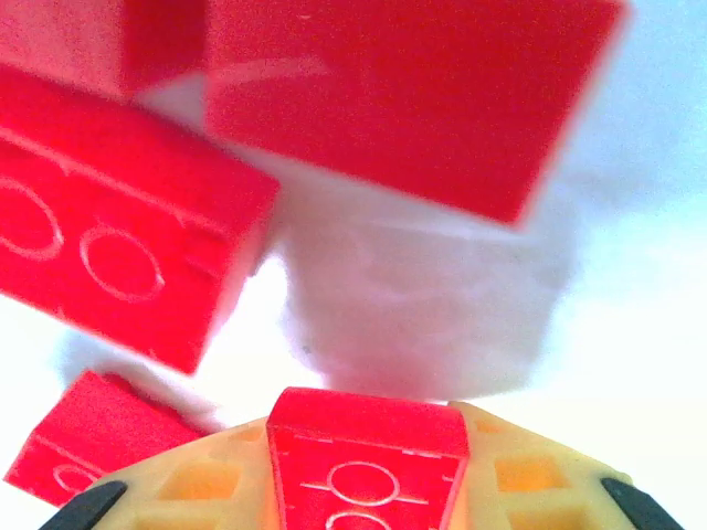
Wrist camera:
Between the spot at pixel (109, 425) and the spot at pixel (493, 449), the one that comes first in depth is the spot at pixel (493, 449).
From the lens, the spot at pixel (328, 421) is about 0.070 m away.
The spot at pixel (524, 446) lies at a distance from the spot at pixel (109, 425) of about 0.094 m.
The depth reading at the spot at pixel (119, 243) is 0.062 m.
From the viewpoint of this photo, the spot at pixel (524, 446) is 0.073 m away.
